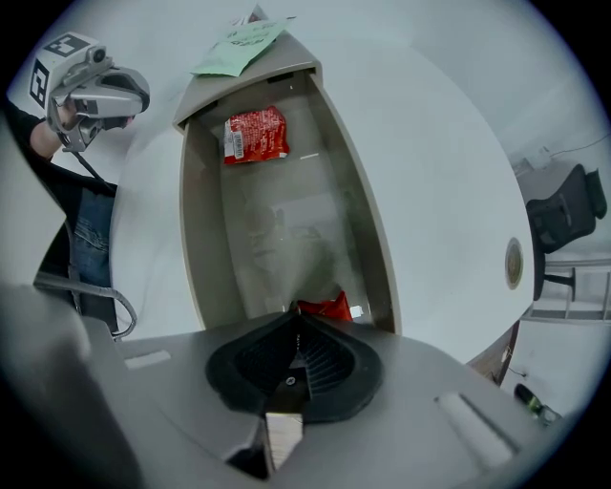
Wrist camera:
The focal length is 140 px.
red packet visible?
Yes
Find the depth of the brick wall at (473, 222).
I can't find the brick wall in this picture.
